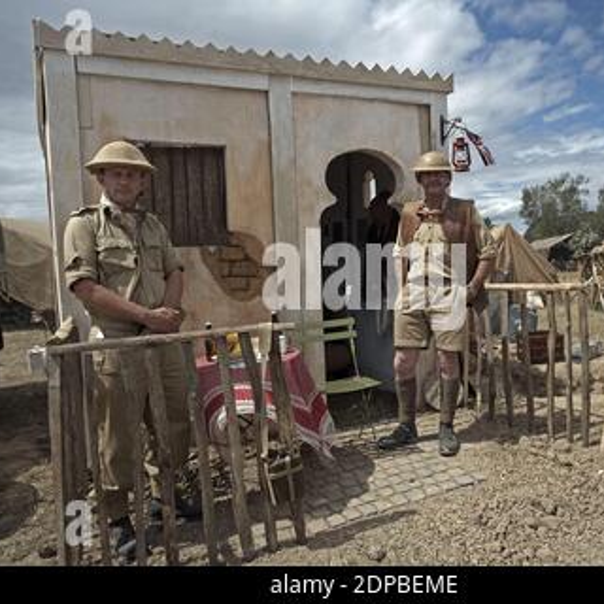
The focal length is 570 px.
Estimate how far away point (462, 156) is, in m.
6.09
